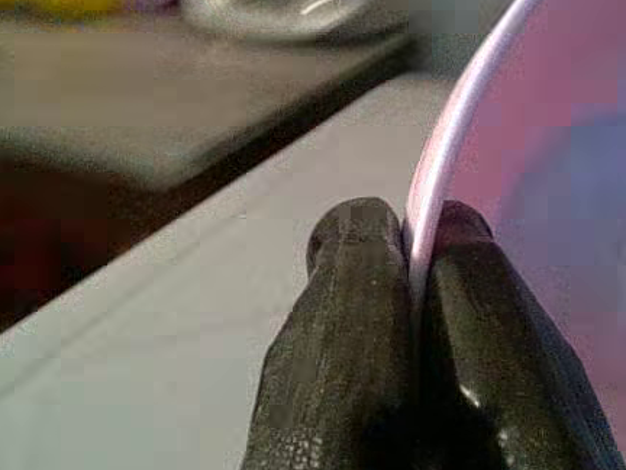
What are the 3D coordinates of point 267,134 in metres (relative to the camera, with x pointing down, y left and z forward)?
(-0.082, 0.037, 0.472)

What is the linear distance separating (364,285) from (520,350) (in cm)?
1.8

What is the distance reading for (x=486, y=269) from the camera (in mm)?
71

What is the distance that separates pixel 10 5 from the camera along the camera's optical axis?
87.1cm

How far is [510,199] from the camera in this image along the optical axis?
113 millimetres

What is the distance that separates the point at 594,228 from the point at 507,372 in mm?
71

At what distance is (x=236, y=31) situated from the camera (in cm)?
79.7

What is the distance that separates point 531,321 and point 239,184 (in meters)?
0.33

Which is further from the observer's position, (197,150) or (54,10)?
(54,10)

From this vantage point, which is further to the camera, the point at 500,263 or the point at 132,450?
the point at 132,450

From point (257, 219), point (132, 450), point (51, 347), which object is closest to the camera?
point (132, 450)

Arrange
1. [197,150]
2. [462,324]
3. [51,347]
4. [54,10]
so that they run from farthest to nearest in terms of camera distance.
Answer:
[54,10], [197,150], [51,347], [462,324]

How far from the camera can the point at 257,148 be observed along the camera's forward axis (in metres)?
0.46

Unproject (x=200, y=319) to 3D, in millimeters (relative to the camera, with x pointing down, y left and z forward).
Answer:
(35, 47, 252)

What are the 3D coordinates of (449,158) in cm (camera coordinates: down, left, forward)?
(-1.1, -1.9, 8.0)

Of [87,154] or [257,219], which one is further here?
[87,154]

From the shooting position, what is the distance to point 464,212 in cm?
8.3

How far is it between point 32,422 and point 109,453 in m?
0.03

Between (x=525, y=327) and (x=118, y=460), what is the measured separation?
162mm

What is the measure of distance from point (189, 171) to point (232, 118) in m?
0.09

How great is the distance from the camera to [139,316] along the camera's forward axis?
254 millimetres

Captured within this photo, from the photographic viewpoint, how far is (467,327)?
65 mm

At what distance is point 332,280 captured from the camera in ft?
0.23
